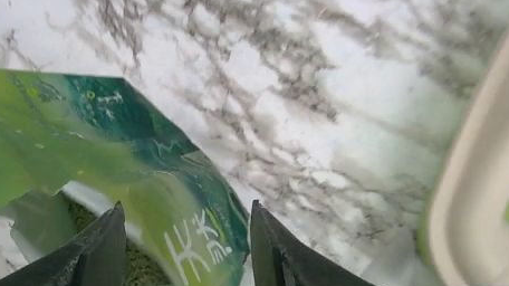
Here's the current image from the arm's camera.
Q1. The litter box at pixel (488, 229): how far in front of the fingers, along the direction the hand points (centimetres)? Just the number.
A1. 7.3

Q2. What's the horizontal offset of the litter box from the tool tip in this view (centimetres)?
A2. 20.1 to the right

